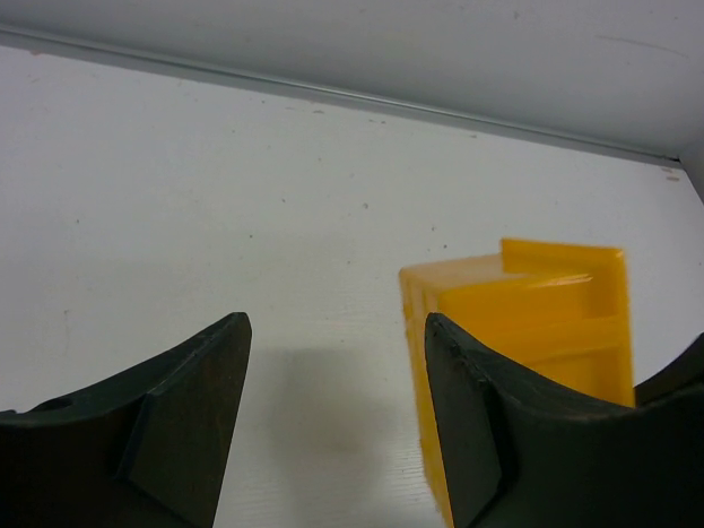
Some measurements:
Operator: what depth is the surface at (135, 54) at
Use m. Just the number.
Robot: 0.515
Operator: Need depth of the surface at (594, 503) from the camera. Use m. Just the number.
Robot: 0.051
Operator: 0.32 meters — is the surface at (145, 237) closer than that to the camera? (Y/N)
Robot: N.
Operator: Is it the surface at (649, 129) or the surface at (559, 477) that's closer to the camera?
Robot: surface at (559, 477)
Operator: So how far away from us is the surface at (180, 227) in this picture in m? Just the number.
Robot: 0.426
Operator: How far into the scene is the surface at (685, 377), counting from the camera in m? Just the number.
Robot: 0.186
